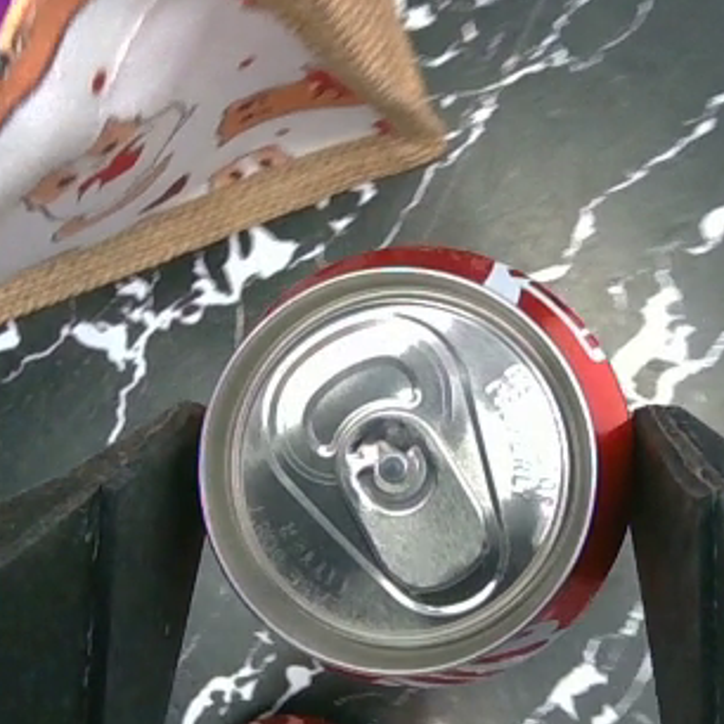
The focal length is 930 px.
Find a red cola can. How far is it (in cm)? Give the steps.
Pixel: (419, 436)
Edges: (416, 249), (416, 682)
Apparent size = 682 - 249 = 433 px
True size ~ 5.8 cm
Distance from the camera = focal length * true size / apparent size = 930 * 5.8 / 433 = 12.5 cm
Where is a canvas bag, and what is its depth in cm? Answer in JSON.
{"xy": [204, 69], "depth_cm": 16.9}
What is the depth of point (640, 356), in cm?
26.5
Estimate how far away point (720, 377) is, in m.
0.264
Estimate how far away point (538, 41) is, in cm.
26.8
